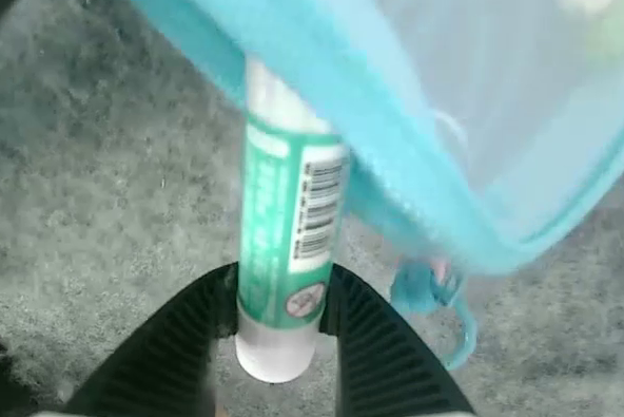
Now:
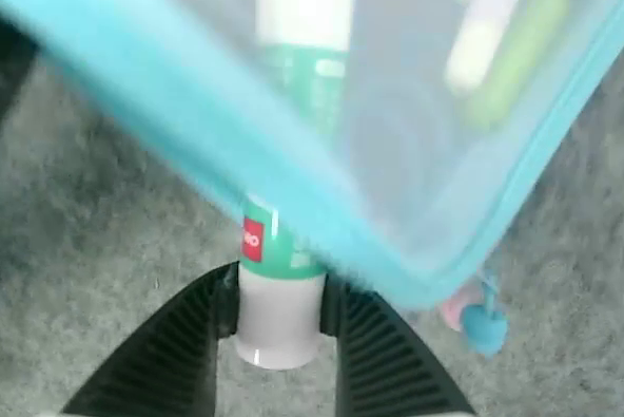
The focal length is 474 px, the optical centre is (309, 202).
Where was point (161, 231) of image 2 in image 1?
[170, 123]
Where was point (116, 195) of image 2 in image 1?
[118, 77]
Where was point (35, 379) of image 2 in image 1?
[31, 278]
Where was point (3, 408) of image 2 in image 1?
out of view
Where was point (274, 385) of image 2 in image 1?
hidden
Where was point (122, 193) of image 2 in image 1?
[125, 75]
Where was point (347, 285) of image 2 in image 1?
moved
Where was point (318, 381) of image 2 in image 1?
hidden
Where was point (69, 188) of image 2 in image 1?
[62, 64]
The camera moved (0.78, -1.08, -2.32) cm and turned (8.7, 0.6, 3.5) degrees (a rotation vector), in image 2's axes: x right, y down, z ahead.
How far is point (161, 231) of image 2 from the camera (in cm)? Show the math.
Same point in image 1: (170, 123)
Lens distortion: small
With the camera's turn undone = (170, 123) rotated by (-8.7, -0.6, -3.5) degrees = (164, 204)
Shift in y = 204 - 231 = -27 px
Pixels from centre = 204 - 202 = 2 px
Depth = (focal length · move down - pixels from centre · move ahead) / shift = (474 · (-1.08) - 2 · (-2.32)) / (-27) = (-511.92 - (-4.64)) / (-27) = -507.28 / (-27) = 18.8 cm
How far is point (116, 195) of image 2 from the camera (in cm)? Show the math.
Same point in image 1: (118, 77)
Lens distortion: small
With the camera's turn undone = (118, 77) rotated by (-8.7, -0.6, -3.5) degrees = (112, 163)
Shift in y = 163 - 195 = -32 px
Pixels from centre = 163 - 202 = -39 px
Depth = (focal length · move down - pixels from centre · move ahead) / shift = (474 · (-1.08) - (-39) · (-2.32)) / (-32) = (-511.92 - 90.48) / (-32) = -602.4 / (-32) = 18.8 cm
